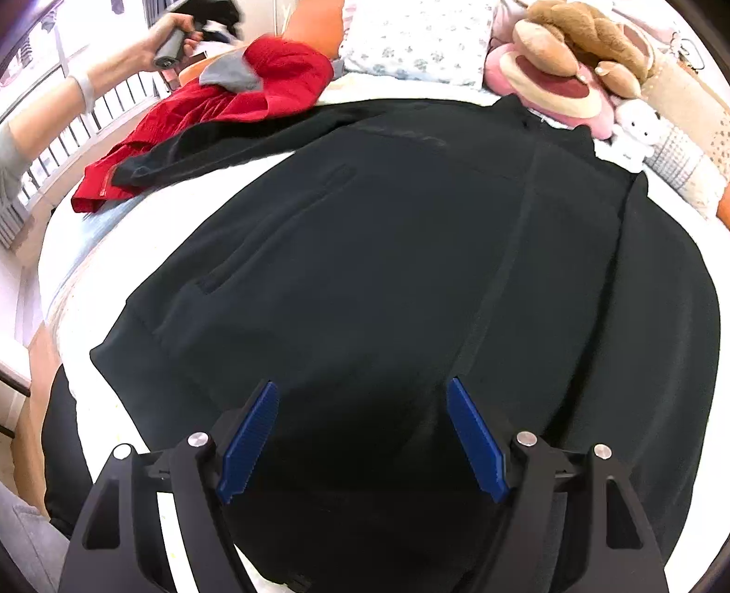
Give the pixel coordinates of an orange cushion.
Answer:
[317,29]

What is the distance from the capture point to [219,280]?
18.5 cm

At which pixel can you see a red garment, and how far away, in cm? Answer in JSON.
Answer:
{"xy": [210, 107], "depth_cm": 42.7}

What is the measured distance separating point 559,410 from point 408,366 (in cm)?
9.0

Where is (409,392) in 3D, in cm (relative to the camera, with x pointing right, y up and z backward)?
(2.2, -4.7, -13.5)

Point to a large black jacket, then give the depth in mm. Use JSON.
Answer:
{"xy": [388, 252], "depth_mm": 189}

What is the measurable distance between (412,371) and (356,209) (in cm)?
13.3

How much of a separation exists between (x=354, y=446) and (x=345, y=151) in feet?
0.905

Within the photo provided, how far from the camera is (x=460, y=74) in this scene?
50.1 centimetres

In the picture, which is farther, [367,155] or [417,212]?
[367,155]

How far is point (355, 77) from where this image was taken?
20.18 inches

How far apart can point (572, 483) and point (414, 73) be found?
77.0 centimetres

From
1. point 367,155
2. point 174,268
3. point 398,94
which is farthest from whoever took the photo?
point 398,94

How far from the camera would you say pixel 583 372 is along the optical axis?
130 millimetres

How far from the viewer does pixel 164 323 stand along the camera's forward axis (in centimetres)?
16.8

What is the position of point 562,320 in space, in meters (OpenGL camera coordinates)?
(0.126, -0.014, -0.152)

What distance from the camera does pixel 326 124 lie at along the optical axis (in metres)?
0.346

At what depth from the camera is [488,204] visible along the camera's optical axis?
0.217 meters

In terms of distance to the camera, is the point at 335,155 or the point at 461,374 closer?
the point at 461,374

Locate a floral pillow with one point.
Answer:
[420, 37]

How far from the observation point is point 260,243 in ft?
0.665

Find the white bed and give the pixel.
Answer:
(80, 256)
